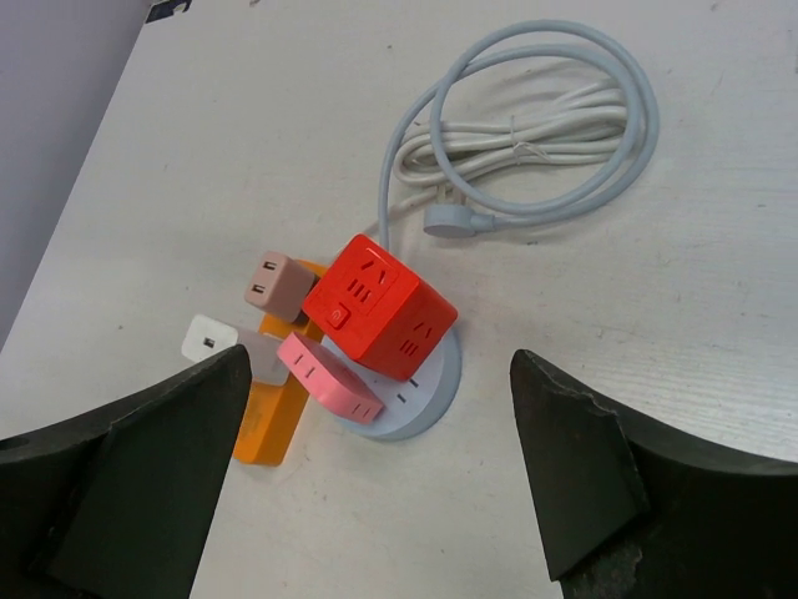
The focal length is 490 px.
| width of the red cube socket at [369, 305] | 8 centimetres |
